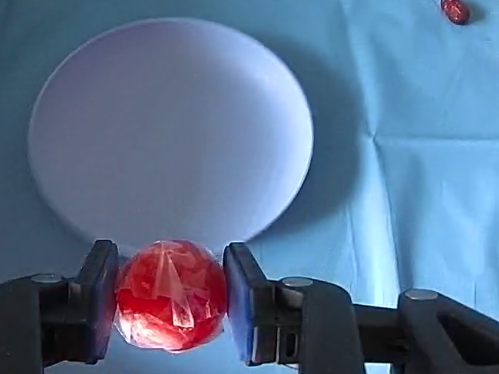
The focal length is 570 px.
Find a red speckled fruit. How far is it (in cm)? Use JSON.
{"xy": [171, 292], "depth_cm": 13.5}
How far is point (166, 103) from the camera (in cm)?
43.2
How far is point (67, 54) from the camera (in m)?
0.470
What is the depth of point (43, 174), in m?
0.378
